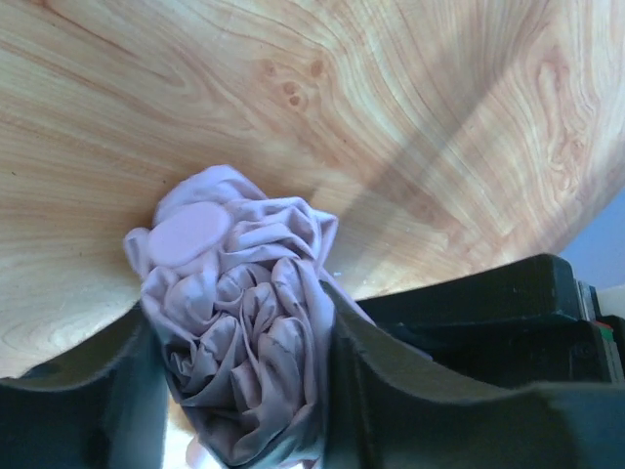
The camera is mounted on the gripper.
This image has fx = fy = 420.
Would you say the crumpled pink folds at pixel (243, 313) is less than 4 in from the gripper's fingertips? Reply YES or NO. YES
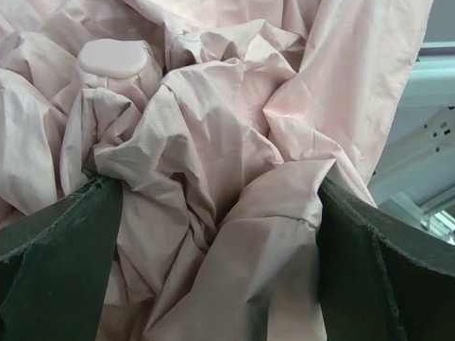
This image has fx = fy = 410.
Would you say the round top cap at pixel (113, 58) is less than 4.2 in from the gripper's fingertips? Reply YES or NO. YES
